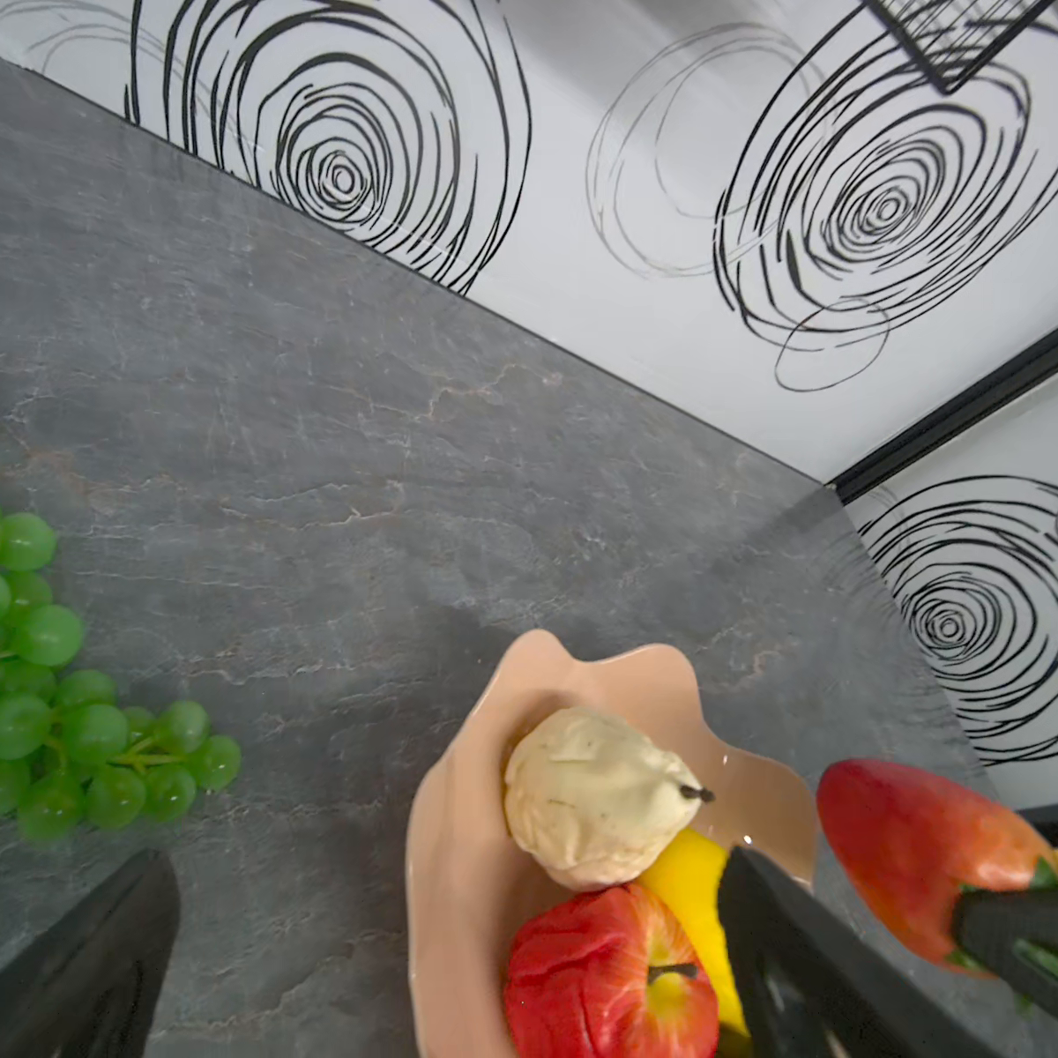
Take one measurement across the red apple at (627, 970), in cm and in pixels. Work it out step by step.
Real size ≈ 7.0 cm
Opposite edges: (508, 970), (703, 970)
Apparent size = 703 − 508 = 195 px
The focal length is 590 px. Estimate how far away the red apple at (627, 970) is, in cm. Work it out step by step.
Depth = focal length × real size / apparent size = 590 × 7.0 / 195 = 21.2 cm
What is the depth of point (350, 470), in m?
0.358
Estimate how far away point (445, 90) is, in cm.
46.7
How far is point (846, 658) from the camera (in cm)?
57.1
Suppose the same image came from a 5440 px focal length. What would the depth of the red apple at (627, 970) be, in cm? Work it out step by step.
Depth = focal length × real size / apparent size = 5440 × 7.0 / 195 = 195.3 cm
